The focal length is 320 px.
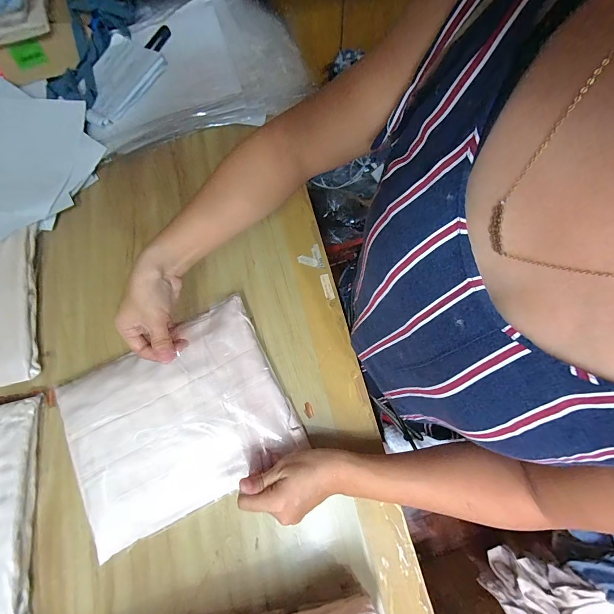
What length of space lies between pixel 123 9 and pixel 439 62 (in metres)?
0.637

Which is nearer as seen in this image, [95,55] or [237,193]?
[237,193]

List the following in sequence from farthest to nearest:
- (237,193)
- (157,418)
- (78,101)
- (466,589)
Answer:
(466,589) > (78,101) > (157,418) > (237,193)

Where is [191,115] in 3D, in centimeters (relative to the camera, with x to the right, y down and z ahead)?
(-18.0, -29.8, 49.2)

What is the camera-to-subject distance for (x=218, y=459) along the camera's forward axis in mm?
361

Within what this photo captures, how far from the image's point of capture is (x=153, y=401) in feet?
1.218

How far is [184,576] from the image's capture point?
0.350 meters

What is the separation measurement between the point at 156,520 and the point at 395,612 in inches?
10.73

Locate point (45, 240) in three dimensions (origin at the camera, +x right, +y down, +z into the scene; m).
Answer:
(-0.382, -0.097, 0.462)

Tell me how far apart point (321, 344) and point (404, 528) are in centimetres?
22.8

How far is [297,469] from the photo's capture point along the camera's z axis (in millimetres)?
314

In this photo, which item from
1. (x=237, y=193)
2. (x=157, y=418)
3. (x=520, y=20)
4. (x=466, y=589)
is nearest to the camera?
(x=520, y=20)

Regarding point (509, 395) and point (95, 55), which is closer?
point (509, 395)

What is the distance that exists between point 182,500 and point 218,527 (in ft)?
0.179

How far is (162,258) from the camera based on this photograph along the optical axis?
313 mm

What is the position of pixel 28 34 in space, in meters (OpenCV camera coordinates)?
(-0.435, -0.426, 0.493)

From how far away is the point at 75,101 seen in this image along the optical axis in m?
0.496

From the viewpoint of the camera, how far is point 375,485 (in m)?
0.315

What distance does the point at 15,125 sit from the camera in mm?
486

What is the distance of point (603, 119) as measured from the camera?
13.2cm

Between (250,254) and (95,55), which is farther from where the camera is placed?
(95,55)

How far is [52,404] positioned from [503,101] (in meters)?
0.546

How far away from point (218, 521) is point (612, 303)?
1.360ft
